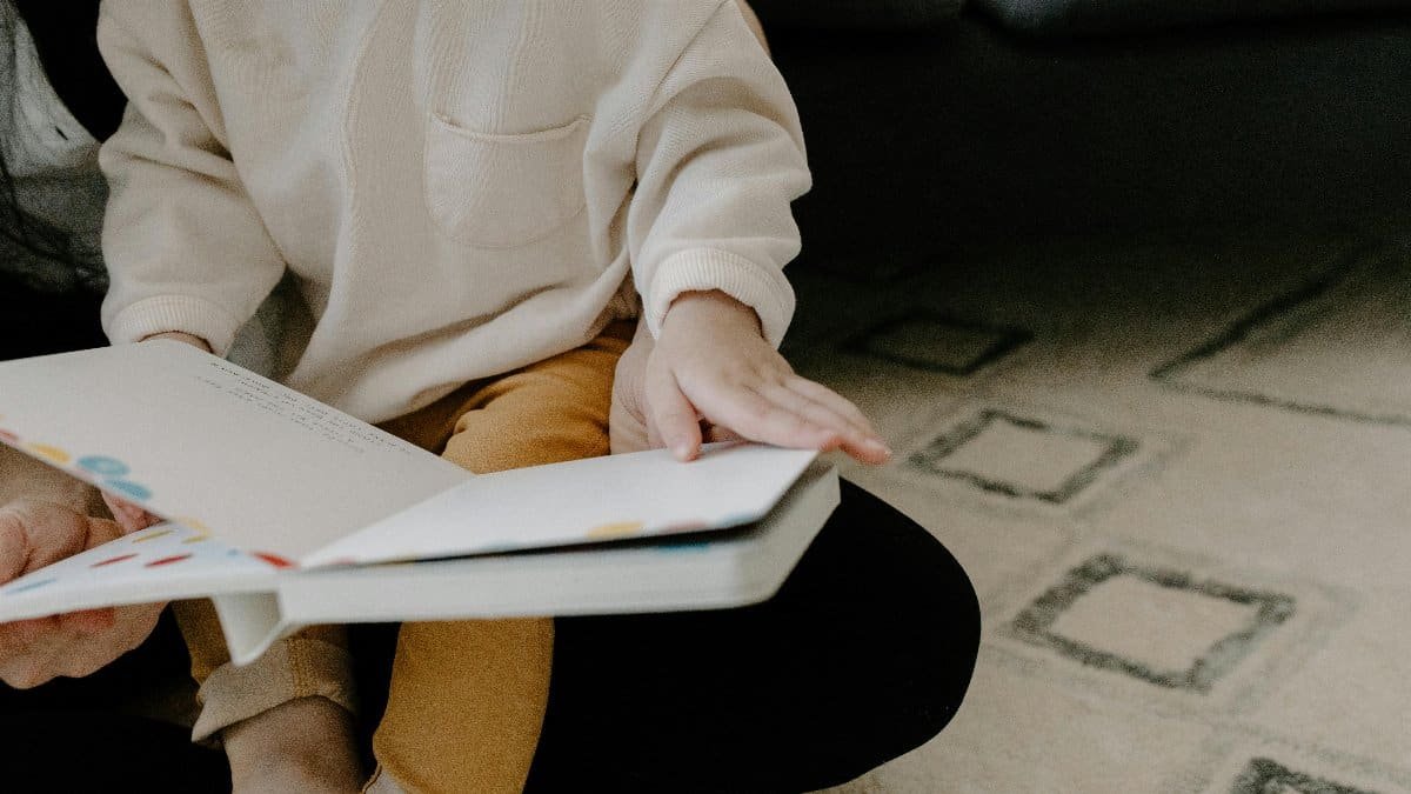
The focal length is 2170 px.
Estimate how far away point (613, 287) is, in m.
0.94
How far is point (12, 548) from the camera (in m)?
0.82
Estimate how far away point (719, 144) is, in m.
0.91
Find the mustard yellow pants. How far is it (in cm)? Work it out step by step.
Pixel: (445, 661)
Opposite edges: (373, 788), (619, 322)
Size in the image = √((619 - 373)² + (788 - 322)²) = 527 px
Physical size ≈ 21.0 cm
Depth = focal length · physical size / size in the image = 2170 · 21.0 / 527 = 86.5 cm
